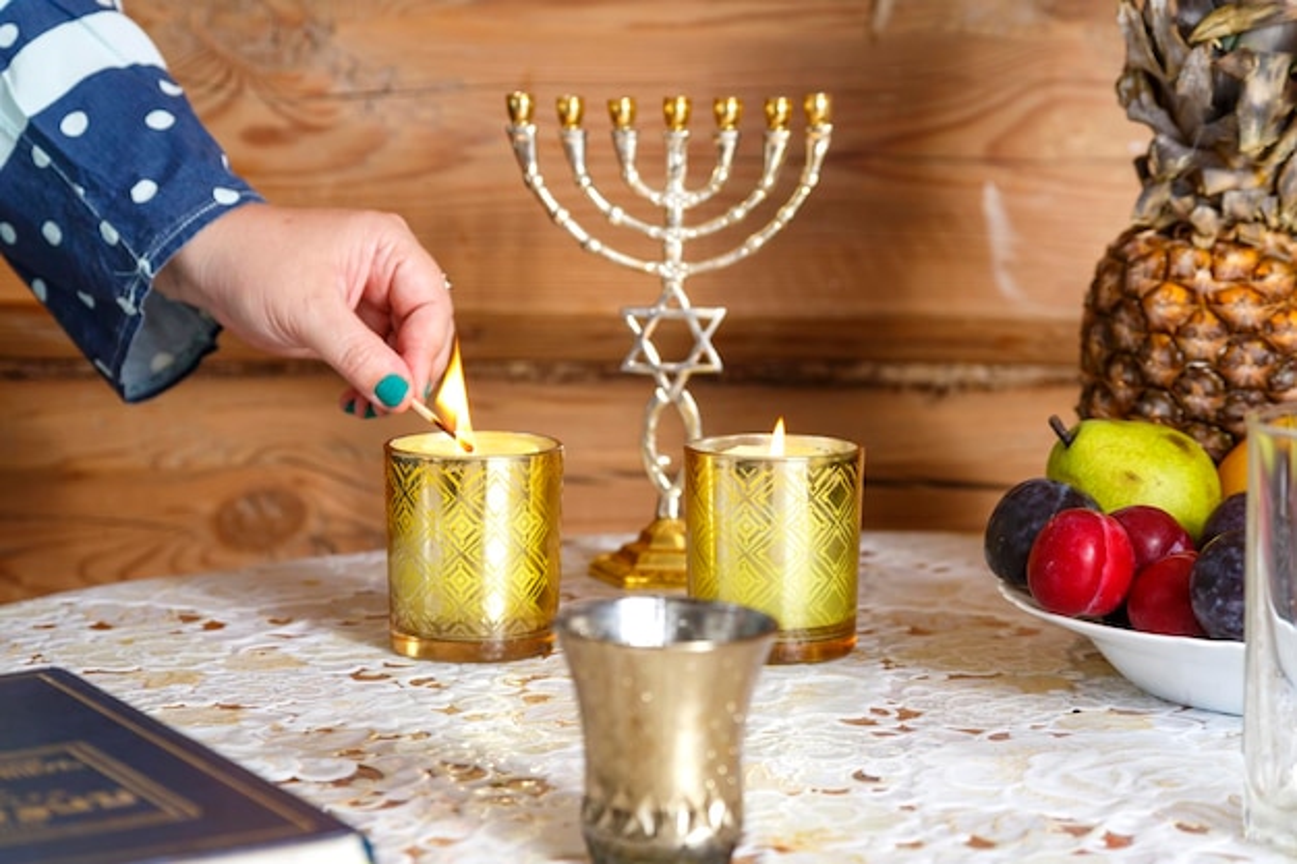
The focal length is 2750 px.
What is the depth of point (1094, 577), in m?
1.204
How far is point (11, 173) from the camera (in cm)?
152.3
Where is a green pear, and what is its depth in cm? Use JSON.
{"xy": [1136, 467], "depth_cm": 136.4}
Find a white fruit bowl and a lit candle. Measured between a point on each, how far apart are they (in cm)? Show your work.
White fruit bowl: pixel (1159, 659), depth ≈ 120.4 cm
Lit candle: pixel (473, 539), depth ≈ 127.3 cm
Difference across the image ≈ 30.9 cm
Depth difference = 127.3 - 120.4 = 6.9 cm
Distance = √(difference across the image² + depth difference²) = √(30.9² + 6.9²) = 31.7 cm
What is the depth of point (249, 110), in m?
1.894
